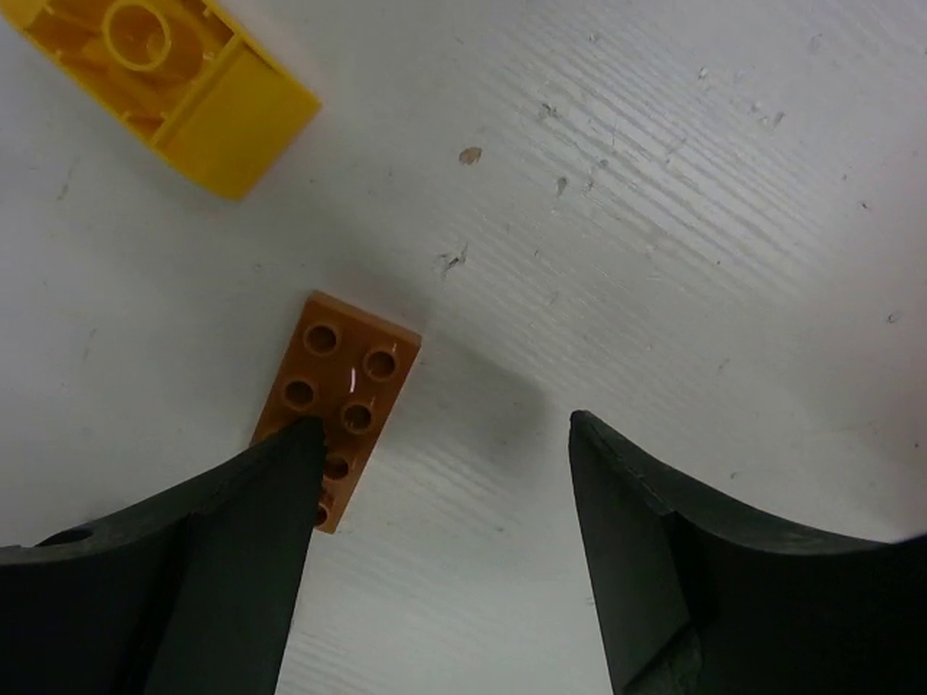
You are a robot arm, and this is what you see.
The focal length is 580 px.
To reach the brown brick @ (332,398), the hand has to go left.
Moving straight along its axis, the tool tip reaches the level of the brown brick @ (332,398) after 0.006 meters.
